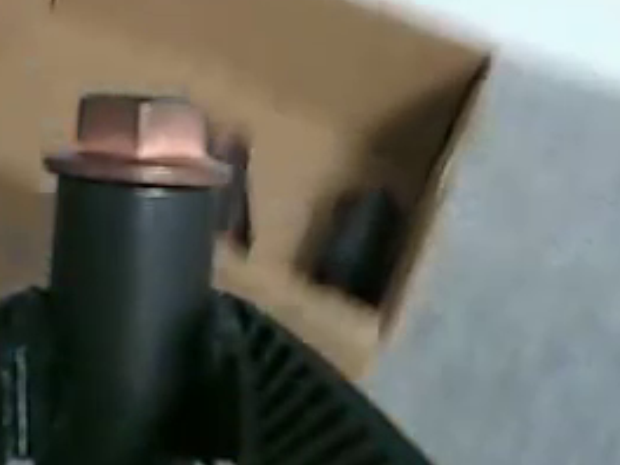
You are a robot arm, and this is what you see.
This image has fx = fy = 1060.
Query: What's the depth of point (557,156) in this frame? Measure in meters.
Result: 0.399 m
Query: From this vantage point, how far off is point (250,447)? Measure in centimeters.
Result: 10.1 cm
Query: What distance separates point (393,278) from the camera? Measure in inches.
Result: 11.1 in
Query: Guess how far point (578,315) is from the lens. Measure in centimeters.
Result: 33.1 cm
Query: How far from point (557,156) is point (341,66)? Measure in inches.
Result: 3.8 in
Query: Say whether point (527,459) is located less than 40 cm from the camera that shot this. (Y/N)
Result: Y
